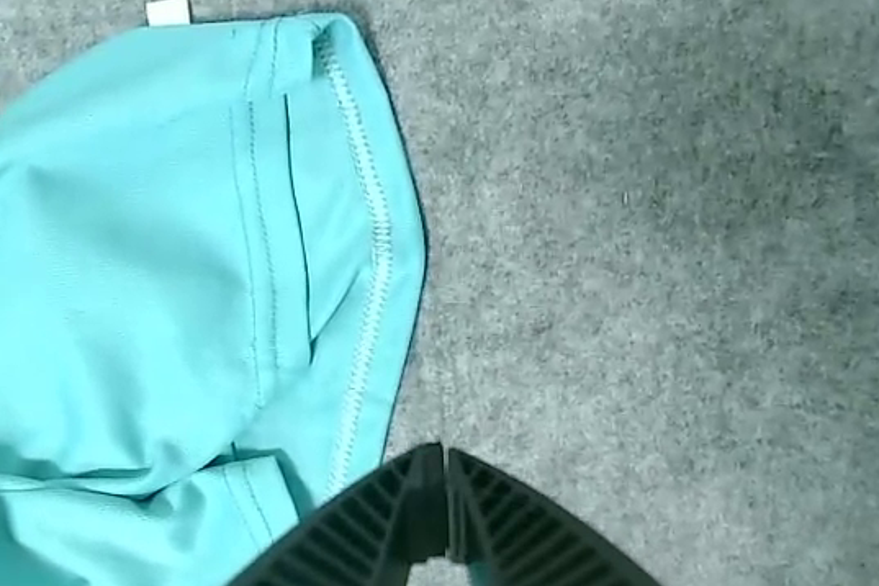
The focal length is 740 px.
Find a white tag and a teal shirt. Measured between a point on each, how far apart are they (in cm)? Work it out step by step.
White tag: at (172, 10), depth ~ 19.7 cm
Teal shirt: at (198, 251), depth ~ 20.5 cm
Difference in the image plane ~ 6.3 cm
Depth difference = 20.5 - 19.7 = 0.8 cm
Distance = sqrt(difference in the image plane**2 + depth difference**2) = sqrt(6.3**2 + 0.8**2) = 6.4 cm
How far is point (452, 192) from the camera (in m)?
0.210
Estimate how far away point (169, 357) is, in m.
0.204
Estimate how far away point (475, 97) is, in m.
0.202
